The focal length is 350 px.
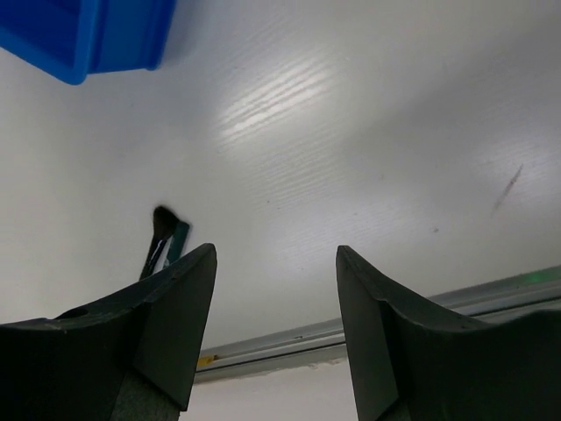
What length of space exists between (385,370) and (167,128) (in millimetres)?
281

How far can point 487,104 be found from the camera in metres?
0.231

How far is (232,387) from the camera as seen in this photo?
1.351 ft

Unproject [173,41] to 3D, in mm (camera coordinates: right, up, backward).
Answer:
(-90, 131, -269)

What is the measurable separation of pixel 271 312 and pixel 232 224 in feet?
0.344

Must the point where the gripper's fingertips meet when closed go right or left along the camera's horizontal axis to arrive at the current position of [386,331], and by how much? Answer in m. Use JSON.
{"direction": "right", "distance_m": 0.027}

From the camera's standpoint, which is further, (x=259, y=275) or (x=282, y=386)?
(x=282, y=386)

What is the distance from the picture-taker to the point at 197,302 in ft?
0.397

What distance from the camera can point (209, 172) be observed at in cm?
30.9

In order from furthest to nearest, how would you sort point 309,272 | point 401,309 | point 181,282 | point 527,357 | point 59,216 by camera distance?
point 59,216
point 309,272
point 181,282
point 401,309
point 527,357

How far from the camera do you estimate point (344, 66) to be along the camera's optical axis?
0.802 feet

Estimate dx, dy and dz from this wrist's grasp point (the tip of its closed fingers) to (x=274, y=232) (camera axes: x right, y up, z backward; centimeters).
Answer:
(-0.7, -0.4, -16.7)

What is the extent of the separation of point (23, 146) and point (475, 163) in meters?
0.427

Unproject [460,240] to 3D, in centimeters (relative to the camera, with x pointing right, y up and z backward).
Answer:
(13.8, -2.6, -27.3)

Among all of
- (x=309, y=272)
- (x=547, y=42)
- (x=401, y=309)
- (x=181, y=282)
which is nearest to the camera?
(x=401, y=309)

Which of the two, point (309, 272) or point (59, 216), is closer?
point (309, 272)

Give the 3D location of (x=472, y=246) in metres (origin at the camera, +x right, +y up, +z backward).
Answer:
(0.147, -0.030, -0.273)

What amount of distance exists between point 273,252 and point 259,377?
0.549 feet

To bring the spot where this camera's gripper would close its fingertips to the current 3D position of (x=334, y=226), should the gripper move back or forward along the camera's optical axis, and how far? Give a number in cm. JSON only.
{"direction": "forward", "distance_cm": 14.8}

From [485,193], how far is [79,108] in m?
0.357

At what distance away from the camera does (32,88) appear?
0.323m

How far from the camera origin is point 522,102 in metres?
0.225

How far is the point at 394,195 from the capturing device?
0.273m

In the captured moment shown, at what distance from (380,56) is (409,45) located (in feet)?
0.064

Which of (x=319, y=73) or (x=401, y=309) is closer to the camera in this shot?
(x=401, y=309)

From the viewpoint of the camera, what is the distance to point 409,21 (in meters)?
0.223

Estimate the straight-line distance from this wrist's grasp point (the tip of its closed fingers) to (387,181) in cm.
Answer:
15.2
